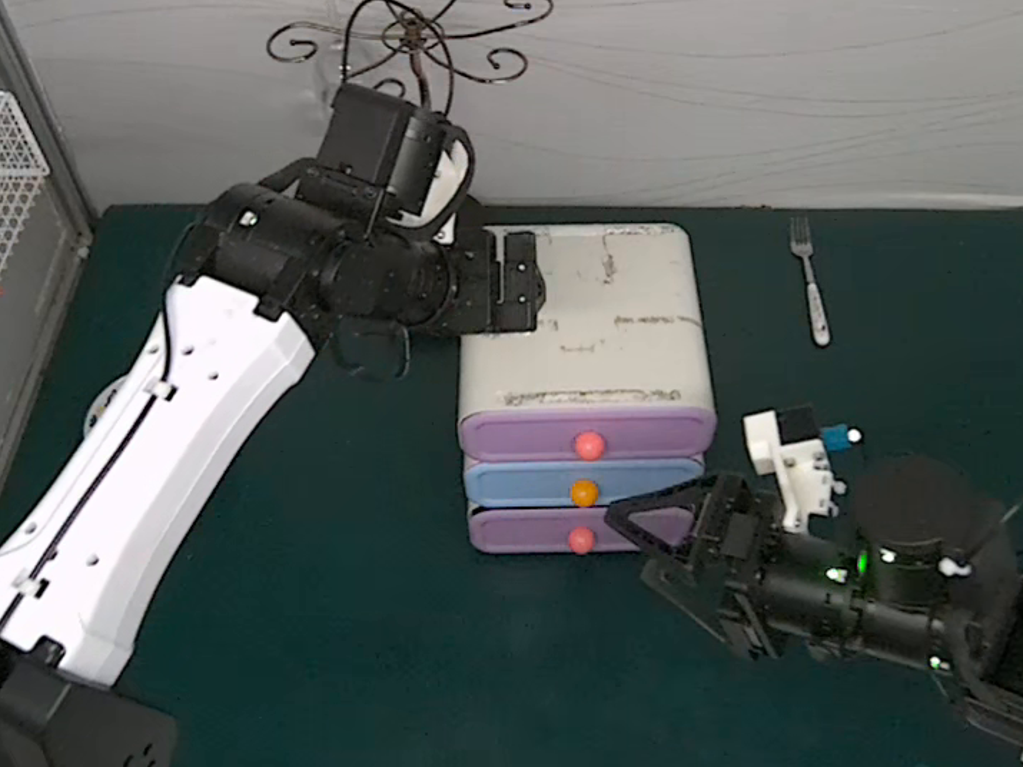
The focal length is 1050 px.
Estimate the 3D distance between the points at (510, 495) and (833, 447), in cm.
31.6
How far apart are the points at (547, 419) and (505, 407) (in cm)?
3.3
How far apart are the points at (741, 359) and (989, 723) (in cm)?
37.0
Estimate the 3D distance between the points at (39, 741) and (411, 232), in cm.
33.0
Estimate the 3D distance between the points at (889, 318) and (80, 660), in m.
0.918
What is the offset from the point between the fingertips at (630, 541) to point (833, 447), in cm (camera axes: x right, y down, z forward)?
12.6, -6.3, -1.6
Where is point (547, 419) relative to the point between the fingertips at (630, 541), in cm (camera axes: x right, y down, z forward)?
-5.3, -6.6, 12.2
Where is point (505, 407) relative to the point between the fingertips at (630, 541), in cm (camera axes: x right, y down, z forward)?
-8.4, -7.6, 12.0
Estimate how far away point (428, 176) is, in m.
0.594
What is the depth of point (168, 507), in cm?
45.6
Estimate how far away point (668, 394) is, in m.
0.797
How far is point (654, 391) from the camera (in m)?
0.797
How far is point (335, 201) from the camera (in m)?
0.561
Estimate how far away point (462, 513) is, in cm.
91.7
